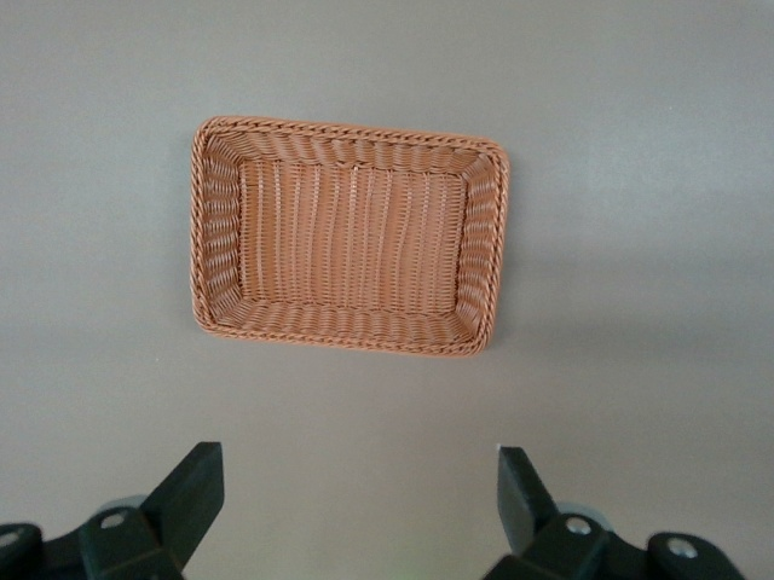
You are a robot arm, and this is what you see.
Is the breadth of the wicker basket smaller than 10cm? No
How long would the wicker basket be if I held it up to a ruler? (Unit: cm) Estimated 34.1cm.
